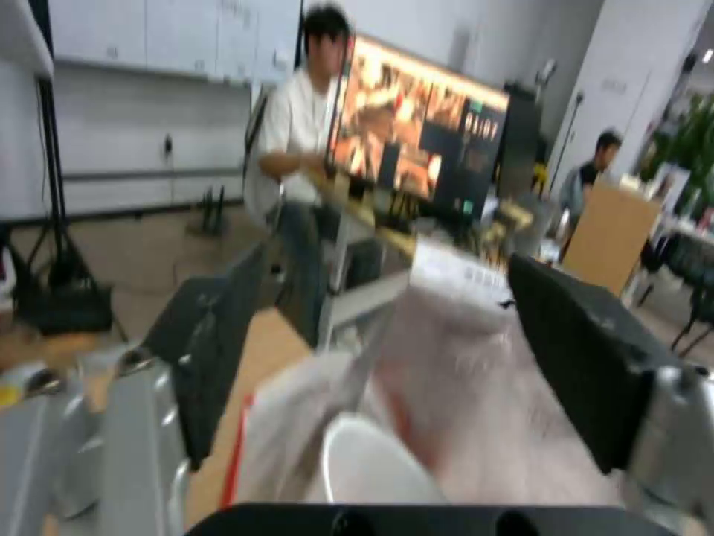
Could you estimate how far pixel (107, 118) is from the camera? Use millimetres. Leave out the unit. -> 2354
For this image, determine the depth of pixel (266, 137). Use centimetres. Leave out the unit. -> 184.0
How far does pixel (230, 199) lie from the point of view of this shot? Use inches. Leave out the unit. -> 125.8
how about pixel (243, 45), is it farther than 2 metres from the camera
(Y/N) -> Y
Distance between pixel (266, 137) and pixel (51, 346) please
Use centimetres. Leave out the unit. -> 115.9
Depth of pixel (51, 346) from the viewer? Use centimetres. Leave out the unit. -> 149.1
